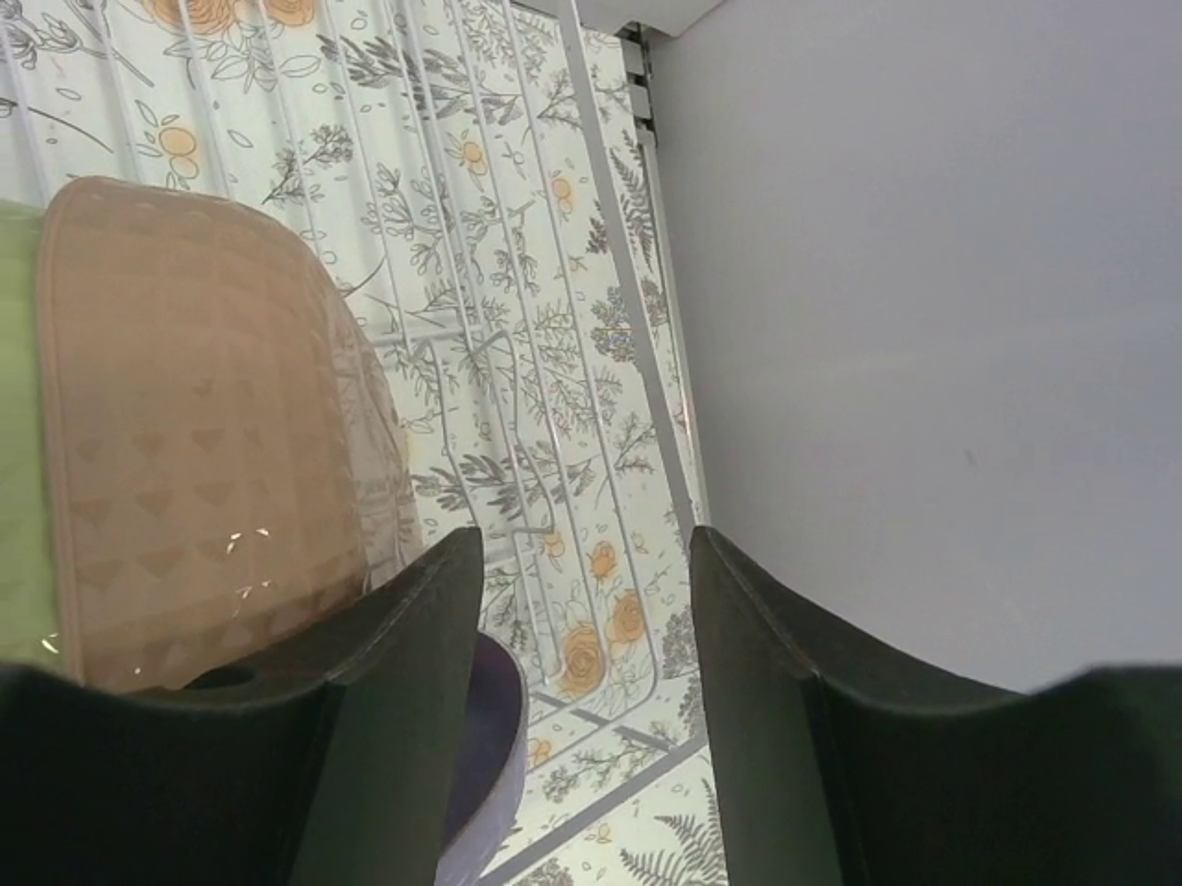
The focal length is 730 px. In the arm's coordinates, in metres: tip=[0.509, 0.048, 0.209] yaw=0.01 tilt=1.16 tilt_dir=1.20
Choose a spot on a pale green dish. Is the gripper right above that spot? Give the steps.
Pale green dish: pixel (26, 521)
Where the gripper would land: (288, 550)
Error right in the image ≈ -0.092 m
Error up in the image ≈ 0.002 m
Image right, in the arm's axes = (cos(yaw), sin(yaw)) = (cos(0.01), sin(0.01)) = (1.000, 0.010)
Image up, in the arm's axes = (-sin(yaw), cos(yaw)) = (-0.010, 1.000)
Move = error right × image right + error up × image up = -0.092 × (1.000, 0.010) + 0.002 × (-0.010, 1.000) = (-0.092, 0.001) m
Goal = tip + move = (0.509, 0.048) + (-0.092, 0.001) = (0.417, 0.049) m
Length of the move = √((-0.092)² + 0.001²) = 0.092 m
Lined up (within 0.02 m)? 0.092 ≥ 0.02, so no
